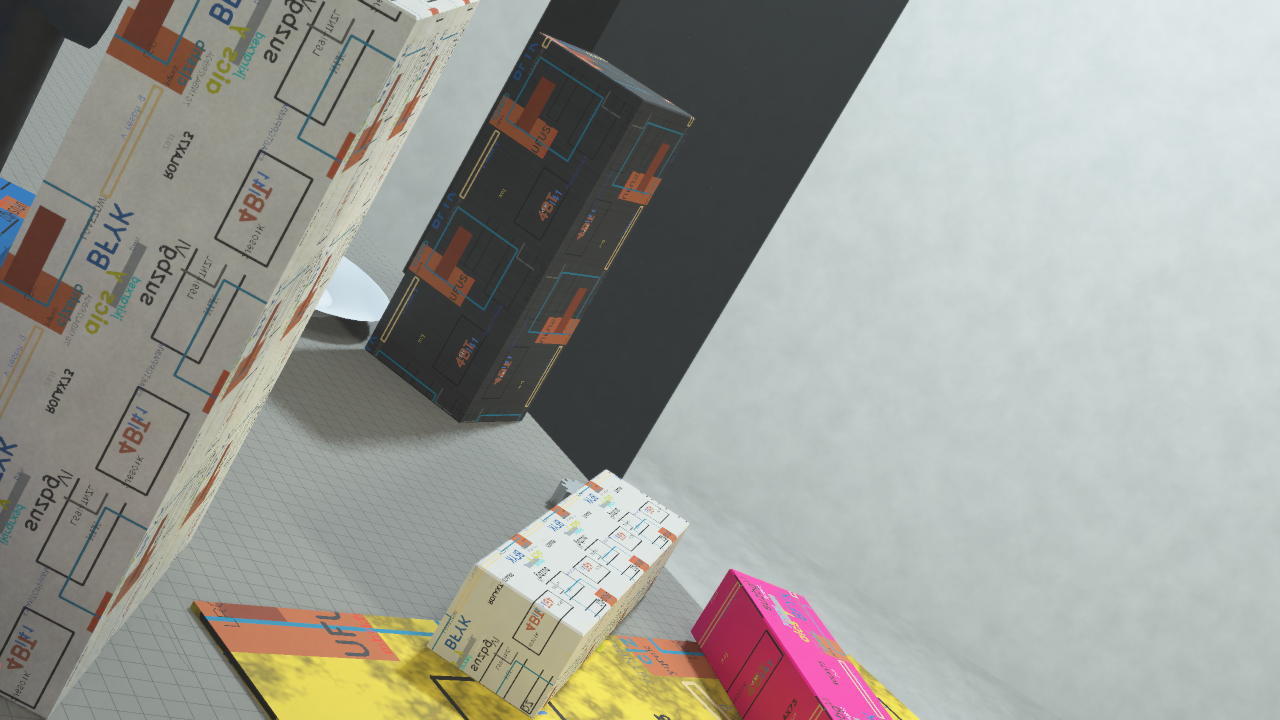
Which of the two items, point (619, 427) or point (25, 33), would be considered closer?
point (25, 33)

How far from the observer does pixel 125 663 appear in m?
0.525

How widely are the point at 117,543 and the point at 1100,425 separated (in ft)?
9.463

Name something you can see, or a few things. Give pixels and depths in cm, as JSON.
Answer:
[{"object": "box", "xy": [528, 233], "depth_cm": 88.2}]

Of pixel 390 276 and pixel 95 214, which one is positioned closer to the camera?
pixel 95 214

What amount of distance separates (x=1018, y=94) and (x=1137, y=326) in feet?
1.578

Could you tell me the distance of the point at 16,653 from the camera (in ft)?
1.551

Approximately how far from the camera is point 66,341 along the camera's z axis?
17.74 inches

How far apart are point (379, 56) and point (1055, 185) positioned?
283.3cm

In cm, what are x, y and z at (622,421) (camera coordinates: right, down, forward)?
(-2.3, 8.1, 224.4)

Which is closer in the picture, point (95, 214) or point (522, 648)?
point (95, 214)

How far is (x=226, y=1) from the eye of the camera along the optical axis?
1.405 ft

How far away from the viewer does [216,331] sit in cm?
44.9

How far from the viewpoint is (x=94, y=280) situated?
44.6cm

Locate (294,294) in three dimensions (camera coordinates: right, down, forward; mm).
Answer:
(-102, -19, 502)

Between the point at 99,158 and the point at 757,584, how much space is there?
427 mm

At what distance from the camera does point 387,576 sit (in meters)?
0.682

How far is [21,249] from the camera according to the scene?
445 mm
